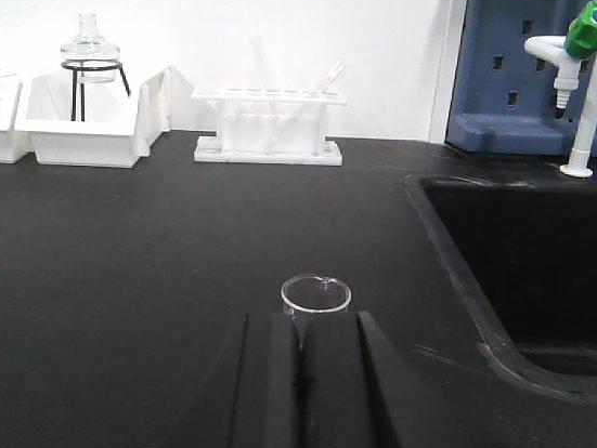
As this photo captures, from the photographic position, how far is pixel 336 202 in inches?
26.14

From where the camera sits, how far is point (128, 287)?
471 millimetres

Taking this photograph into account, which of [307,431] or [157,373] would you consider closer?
[307,431]

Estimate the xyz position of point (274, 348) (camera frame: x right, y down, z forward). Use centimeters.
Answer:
(-0.4, 2.3, 10.1)

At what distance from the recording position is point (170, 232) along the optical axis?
22.41 inches

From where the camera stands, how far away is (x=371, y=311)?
0.45 meters

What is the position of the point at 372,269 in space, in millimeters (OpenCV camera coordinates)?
(70, 44, 516)

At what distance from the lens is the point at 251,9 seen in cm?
84.1

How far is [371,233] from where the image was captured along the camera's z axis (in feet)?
1.93

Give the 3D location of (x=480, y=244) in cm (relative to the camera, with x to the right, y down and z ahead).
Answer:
(26.3, 2.9, 78.0)

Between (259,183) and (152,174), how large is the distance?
145mm

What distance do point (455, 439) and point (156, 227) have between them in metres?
0.53

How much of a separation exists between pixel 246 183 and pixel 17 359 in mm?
382

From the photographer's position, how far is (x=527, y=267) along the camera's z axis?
0.80 m

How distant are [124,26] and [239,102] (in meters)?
0.25

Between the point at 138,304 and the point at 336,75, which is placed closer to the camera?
the point at 138,304

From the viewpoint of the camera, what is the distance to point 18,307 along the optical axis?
17.18 inches

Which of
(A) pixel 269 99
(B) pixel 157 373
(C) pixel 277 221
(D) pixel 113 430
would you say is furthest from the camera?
(A) pixel 269 99

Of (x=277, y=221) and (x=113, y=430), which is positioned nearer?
(x=113, y=430)

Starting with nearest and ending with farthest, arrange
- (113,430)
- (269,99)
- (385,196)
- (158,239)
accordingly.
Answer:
(113,430) < (158,239) < (385,196) < (269,99)

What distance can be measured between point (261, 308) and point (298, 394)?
14.30 inches

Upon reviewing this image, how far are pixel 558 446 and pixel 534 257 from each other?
1.642 ft

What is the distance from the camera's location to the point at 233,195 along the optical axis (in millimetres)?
670
